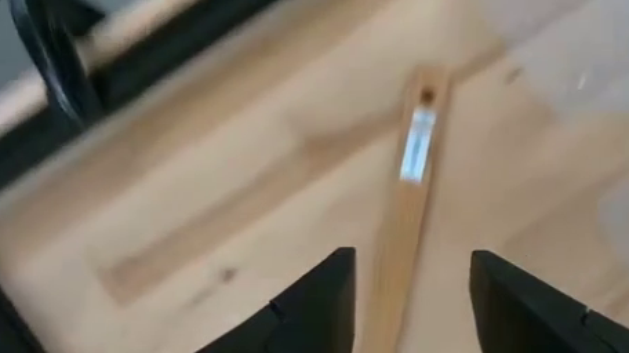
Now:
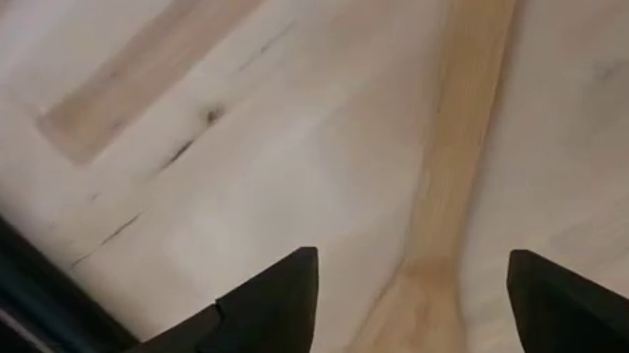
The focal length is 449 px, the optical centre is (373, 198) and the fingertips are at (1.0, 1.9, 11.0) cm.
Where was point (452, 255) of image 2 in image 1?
out of view
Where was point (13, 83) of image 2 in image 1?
[92, 245]
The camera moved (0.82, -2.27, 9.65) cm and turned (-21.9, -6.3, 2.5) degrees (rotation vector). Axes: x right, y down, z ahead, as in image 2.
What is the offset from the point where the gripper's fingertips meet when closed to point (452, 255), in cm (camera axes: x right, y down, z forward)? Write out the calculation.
Match in image 1: out of view, so can't triangulate
Depth ≈ 19.5 cm
Right of the camera = (x − centre x) × depth / focal length = (452 − 373) × 19.5 / 449 = 3.4 cm
Down from the camera = (y − centre y) × depth / focal length = (255 − 198) × 19.5 / 449 = 2.5 cm
Offset = (right, down, depth) − fingertips = (3.4, 2.5, 19.5) − (1.0, 1.9, 11.0) = (2.4, 0.6, 8.5) cm
Between the fingers? no
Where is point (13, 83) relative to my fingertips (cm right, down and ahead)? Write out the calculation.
Match in image 1: (92, 245)
Lens distortion: small
Without the rotation = (92, 245) rotated by (21.9, 6.3, -2.5) degrees = (149, 83)
Shift in x = 149 − 13 = 136 px
Pixels from centre = 149 − 373 = -224 px
Depth = (focal length × move right − pixels from centre × move ahead) / shift = (449 × 0.82 − (-224) × 9.65) / 136 = (368.18 − (-2161.6)) / 136 = 2529.78 / 136 = 18.6 cm
Right of the camera ≈ -15.2 cm
Down from the camera ≈ -4.9 cm
Offset = (right, down, depth) − fingertips = (-15.2, -4.9, 18.6) − (1.0, 1.9, 11.0) = (-16.2, -6.8, 7.6) cm
Between the fingers? no
